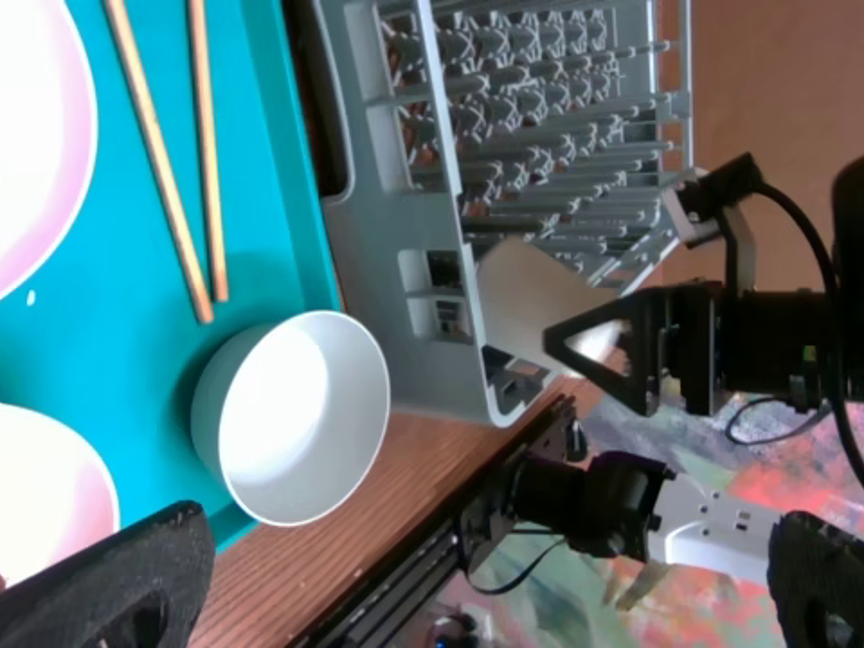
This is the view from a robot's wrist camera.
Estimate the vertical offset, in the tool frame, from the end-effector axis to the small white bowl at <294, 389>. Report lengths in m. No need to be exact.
Down by 0.12 m
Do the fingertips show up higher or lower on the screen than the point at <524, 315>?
Lower
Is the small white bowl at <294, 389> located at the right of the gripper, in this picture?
No
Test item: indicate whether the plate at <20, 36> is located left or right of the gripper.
Left
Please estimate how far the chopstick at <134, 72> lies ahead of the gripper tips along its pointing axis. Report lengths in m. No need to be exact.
0.22 m
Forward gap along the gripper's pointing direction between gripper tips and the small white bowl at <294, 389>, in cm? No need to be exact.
24 cm
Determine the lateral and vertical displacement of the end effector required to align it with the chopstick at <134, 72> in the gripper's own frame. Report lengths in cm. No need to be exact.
Left by 16 cm, then up by 6 cm
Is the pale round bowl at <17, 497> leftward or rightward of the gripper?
Left
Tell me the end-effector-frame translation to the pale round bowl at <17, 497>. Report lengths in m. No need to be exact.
Left by 0.20 m, then down by 0.10 m, then forward by 0.11 m
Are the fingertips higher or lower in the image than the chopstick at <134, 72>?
Lower
